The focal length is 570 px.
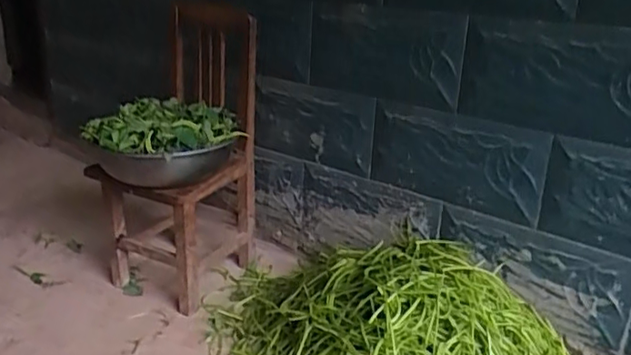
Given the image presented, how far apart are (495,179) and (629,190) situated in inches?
9.41

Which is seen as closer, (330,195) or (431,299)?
(431,299)

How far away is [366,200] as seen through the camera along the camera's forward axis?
4.518ft

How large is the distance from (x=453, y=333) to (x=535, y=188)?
316 mm

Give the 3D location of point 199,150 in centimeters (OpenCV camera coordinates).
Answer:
(-23.8, -5.5, 117.1)

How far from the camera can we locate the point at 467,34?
99.5cm

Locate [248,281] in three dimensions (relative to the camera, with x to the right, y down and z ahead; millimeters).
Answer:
(-174, 272, 1491)

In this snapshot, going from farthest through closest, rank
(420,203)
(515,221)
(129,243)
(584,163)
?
(129,243), (420,203), (515,221), (584,163)

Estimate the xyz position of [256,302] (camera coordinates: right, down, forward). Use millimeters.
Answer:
(-140, 299, 1368)

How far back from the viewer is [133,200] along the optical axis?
174.4 cm

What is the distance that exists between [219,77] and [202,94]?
0.074 meters

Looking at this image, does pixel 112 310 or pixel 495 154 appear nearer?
pixel 495 154

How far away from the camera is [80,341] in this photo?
126.8cm

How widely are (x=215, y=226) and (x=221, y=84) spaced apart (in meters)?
0.410

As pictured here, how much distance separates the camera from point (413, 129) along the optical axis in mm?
1206

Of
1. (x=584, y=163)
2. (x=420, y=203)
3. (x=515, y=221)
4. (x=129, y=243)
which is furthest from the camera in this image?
(x=129, y=243)

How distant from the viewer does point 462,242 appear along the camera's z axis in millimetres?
1202

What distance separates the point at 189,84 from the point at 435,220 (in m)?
0.756

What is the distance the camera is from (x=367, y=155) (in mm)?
1344

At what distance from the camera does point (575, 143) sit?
1.020 metres

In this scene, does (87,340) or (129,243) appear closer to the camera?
(87,340)

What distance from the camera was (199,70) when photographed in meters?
1.516

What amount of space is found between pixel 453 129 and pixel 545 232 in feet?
0.867
